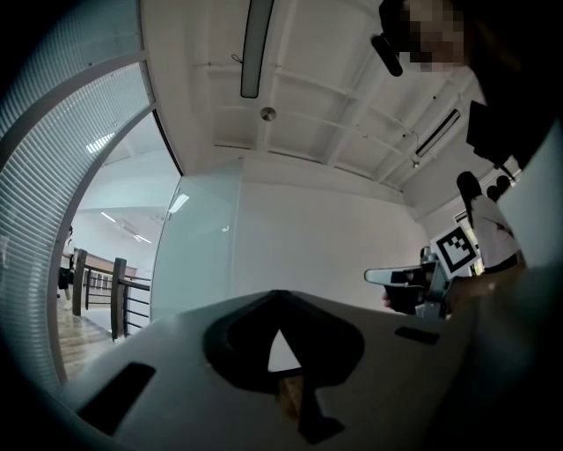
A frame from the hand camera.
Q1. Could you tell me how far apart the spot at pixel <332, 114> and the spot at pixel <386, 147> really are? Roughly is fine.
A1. 1.5 m

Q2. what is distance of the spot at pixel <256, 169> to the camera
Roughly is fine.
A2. 2.2 m

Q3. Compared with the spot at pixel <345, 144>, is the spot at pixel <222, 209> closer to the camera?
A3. yep

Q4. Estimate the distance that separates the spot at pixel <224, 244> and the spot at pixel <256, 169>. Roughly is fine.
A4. 1.7 m

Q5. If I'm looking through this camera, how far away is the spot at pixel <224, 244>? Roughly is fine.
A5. 1.0 m

